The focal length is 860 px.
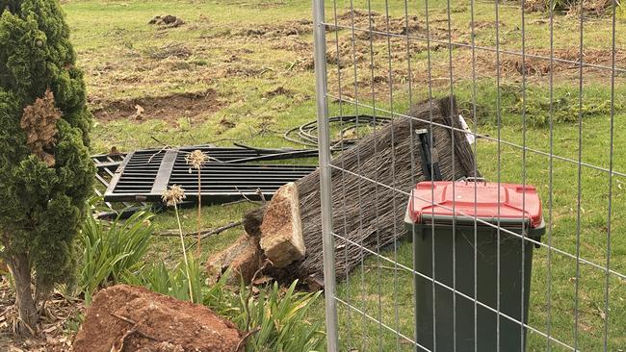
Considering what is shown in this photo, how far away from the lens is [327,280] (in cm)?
393

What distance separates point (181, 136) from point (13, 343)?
549 centimetres

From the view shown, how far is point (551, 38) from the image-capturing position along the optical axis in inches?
101

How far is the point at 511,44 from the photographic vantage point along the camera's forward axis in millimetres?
13039

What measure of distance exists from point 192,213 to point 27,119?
304cm

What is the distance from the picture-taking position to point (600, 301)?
208 inches

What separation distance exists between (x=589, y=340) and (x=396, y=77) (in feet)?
23.1

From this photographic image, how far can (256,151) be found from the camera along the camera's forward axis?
905cm

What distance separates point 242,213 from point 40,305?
2570 millimetres

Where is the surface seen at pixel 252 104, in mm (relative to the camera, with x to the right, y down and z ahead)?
(-802, -956, 11516)

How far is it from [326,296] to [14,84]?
6.71ft

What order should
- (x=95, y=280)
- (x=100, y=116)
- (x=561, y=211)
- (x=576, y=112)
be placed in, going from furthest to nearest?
(x=100, y=116), (x=576, y=112), (x=561, y=211), (x=95, y=280)

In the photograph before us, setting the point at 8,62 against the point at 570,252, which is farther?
the point at 570,252

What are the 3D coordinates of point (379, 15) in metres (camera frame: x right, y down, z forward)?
(1.32, -3.16, 17.03)

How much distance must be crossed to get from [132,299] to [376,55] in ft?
32.9

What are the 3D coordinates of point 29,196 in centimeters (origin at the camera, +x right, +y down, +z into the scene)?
(-152, 11, 463)

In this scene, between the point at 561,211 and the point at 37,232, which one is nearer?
the point at 37,232

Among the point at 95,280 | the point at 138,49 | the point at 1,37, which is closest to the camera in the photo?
the point at 1,37

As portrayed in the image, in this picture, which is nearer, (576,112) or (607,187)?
(607,187)

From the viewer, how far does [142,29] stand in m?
18.2

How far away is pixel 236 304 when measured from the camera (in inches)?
189

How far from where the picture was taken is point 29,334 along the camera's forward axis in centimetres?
489

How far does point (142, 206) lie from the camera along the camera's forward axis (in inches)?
293
